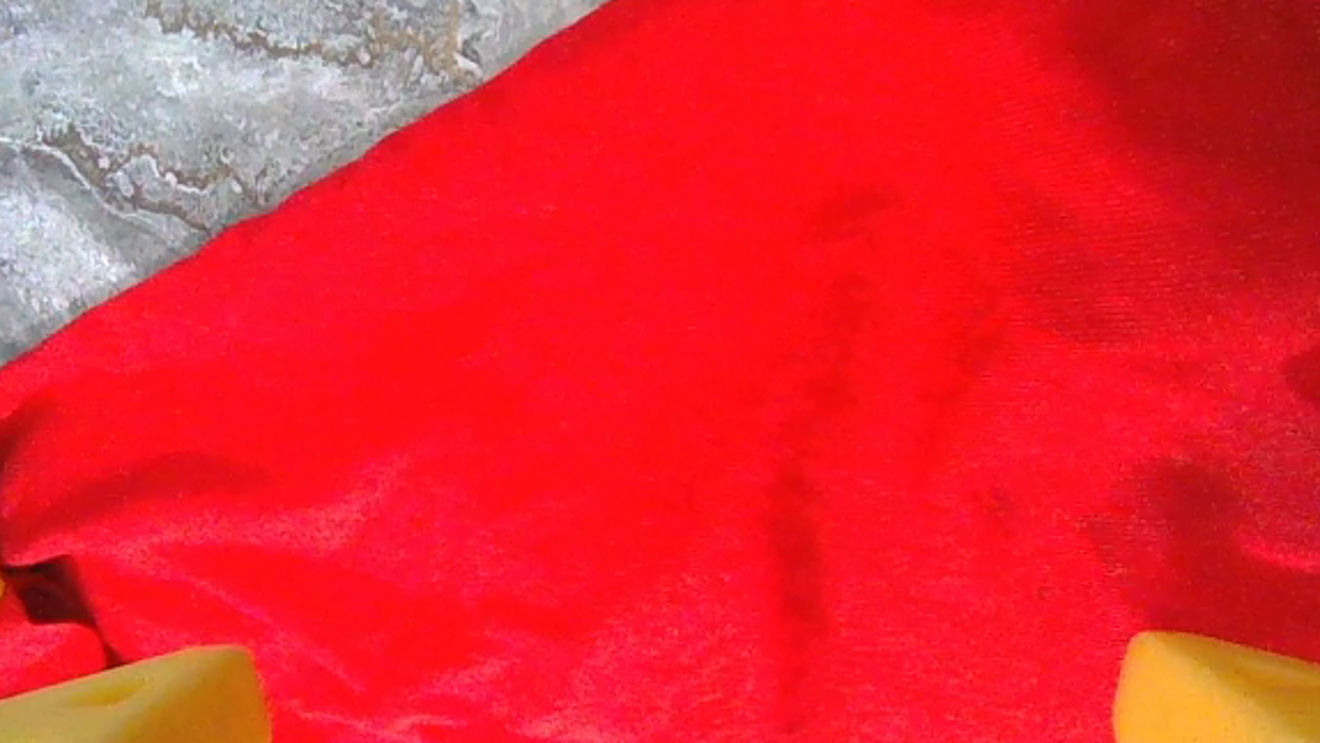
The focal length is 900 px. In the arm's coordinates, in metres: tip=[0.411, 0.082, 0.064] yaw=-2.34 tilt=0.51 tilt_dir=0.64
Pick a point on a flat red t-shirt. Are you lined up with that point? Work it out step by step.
Flat red t-shirt: at (817, 366)
Where the gripper would land: (839, 487)
Error right in the picture ≈ -0.004 m
Error up in the picture ≈ 0.018 m
Picture right, in the arm's axes = (cos(yaw), sin(yaw)) = (cos(-2.34), sin(-2.34)) = (-0.696, -0.718)
Picture up, in the arm's axes = (-sin(yaw), cos(yaw)) = (0.718, -0.696)
Move = error right × picture right + error up × picture up = -0.004 × (-0.696, -0.718) + 0.018 × (0.718, -0.696) = (0.016, -0.010) m
Target = tip + move = (0.411, 0.082) + (0.016, -0.010) = (0.427, 0.072) m
Length of the move = √(0.016² + (-0.010)²) = 0.019 m
Lined up (within 0.02 m)? 0.019 < 0.02, so yes
